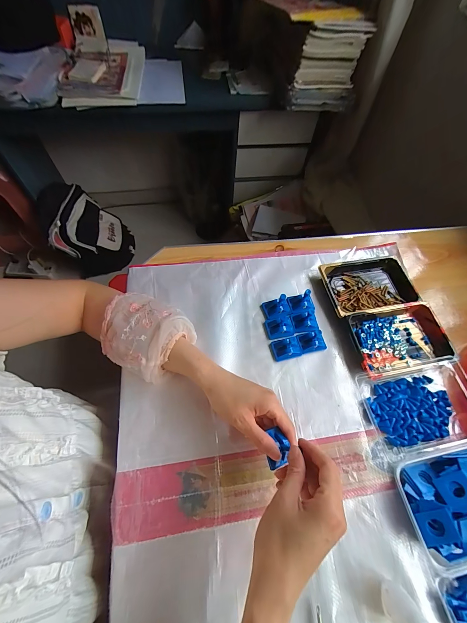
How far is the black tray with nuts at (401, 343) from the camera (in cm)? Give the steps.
Edge pixels: (356, 347), (441, 327)
True size ≈ 14.4 cm
Apparent size = √((441 − 356)² + (347 − 327)²) = 87 px
Focal length ≈ 270 px
Depth = focal length × true size / apparent size = 270 × 14.4 / 87 = 44.7 cm
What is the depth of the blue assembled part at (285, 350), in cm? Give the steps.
Edge pixels: (270, 353), (300, 345)
True size ≈ 4.8 cm
Apparent size = √((300 − 270)² + (353 − 345)²) = 31 px
Depth = focal length × true size / apparent size = 270 × 4.8 / 31 = 41.8 cm
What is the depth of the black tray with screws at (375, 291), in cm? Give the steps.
Edge pixels: (327, 293), (408, 278)
True size ≈ 15.1 cm
Apparent size = √((408 − 327)² + (293 − 278)²) = 82 px
Depth = focal length × true size / apparent size = 270 × 15.1 / 82 = 49.7 cm
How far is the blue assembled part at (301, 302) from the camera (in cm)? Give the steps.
Edge pixels: (289, 306), (312, 300)
True size ≈ 4.1 cm
Apparent size = √((312 − 289)² + (306 − 300)²) = 24 px
Depth = focal length × true size / apparent size = 270 × 4.1 / 24 = 46.1 cm
